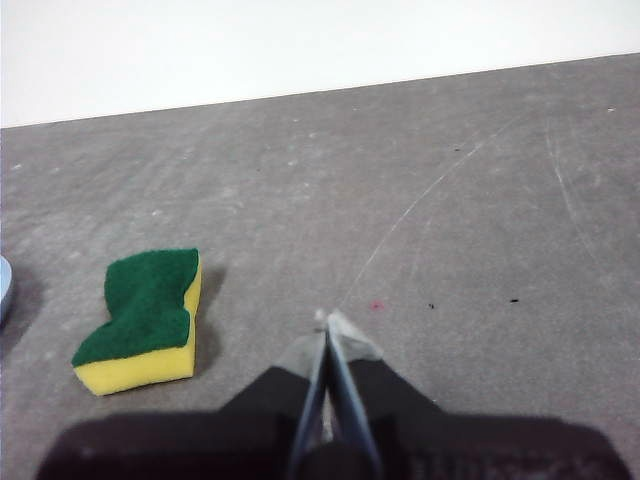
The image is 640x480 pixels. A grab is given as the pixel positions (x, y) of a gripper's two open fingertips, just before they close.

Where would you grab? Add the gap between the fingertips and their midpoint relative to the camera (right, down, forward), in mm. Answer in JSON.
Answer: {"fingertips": [[100, 319], [214, 328]], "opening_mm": 90, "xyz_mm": [-118, 59, 311]}

